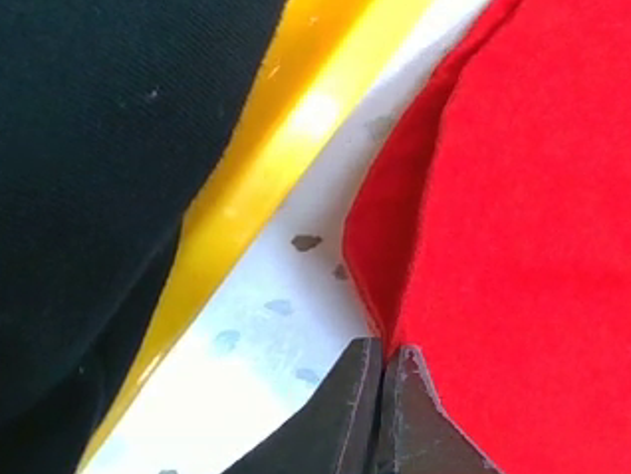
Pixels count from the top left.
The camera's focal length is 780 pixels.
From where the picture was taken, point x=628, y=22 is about 9.7 in away.
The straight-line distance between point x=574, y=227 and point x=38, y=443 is 7.2 in.
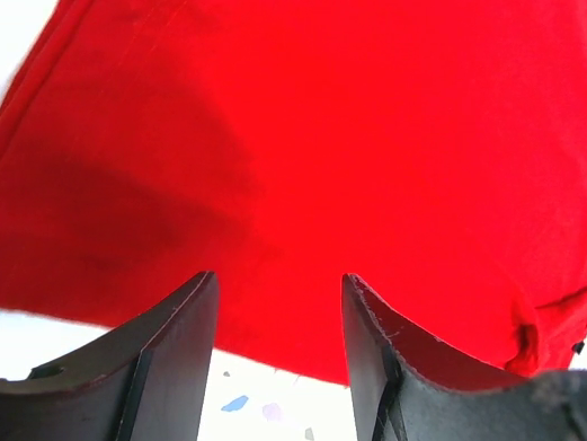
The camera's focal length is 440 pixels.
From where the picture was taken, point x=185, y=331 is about 4.1 in away.
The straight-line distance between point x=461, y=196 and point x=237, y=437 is 7.5 in.
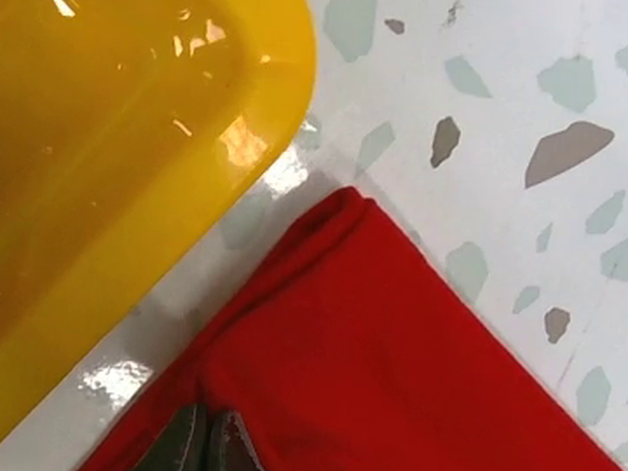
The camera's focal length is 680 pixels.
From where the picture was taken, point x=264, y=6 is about 3.8 in away.
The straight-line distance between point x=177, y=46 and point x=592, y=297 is 5.4 in.
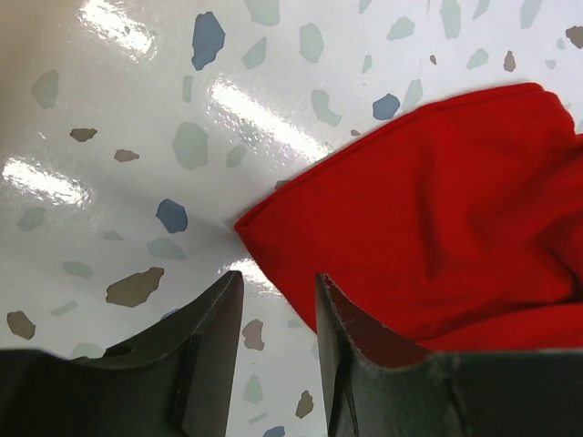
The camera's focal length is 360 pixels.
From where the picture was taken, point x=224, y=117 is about 5.9 in away.
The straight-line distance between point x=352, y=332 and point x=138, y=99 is 4.6 in.
